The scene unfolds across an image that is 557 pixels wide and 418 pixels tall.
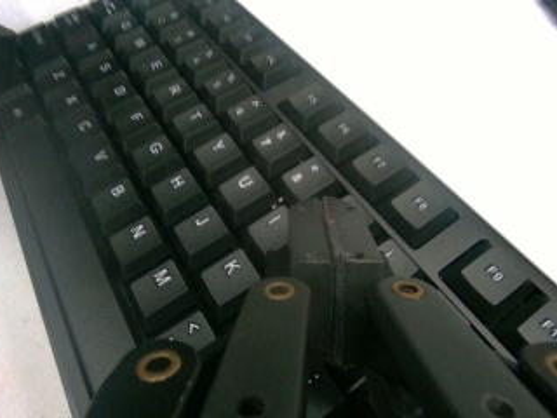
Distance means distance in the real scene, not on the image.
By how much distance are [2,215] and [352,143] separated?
0.465 feet

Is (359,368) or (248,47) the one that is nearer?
(359,368)

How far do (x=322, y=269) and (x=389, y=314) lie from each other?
0.02 meters

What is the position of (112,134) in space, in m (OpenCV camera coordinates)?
(-0.066, -0.029, 0.151)

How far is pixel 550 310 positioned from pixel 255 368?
0.09 metres

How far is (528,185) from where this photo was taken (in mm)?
142

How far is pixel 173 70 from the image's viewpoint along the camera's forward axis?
16.1 centimetres

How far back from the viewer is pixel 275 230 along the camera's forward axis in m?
0.12

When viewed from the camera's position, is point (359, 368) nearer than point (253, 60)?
Yes

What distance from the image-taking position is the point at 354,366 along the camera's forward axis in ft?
0.26

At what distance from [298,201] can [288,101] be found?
45 millimetres

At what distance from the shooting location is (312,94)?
0.14 m

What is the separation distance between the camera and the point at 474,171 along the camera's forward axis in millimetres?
147

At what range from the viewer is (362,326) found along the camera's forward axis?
0.249 ft

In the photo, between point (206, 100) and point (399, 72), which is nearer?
point (206, 100)

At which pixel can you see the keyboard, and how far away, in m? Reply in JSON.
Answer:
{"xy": [180, 175], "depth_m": 0.132}

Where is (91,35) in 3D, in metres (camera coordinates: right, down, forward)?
(-0.089, -0.082, 0.180)

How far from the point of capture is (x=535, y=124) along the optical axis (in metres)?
0.16
